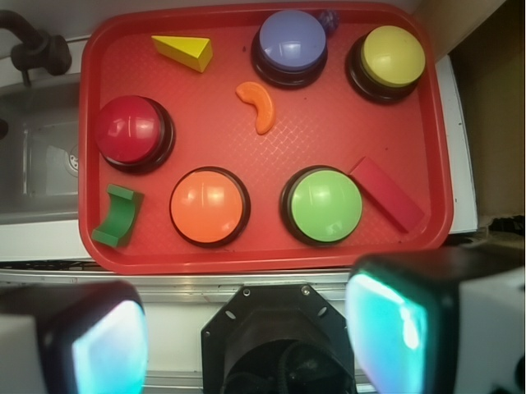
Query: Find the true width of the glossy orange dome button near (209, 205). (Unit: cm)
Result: approx. 8.0 cm
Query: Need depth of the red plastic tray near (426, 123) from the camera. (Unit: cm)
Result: approx. 30.4 cm
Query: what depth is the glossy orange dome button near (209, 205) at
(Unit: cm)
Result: approx. 26.5 cm
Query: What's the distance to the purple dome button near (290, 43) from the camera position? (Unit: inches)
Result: approx. 11.0 in
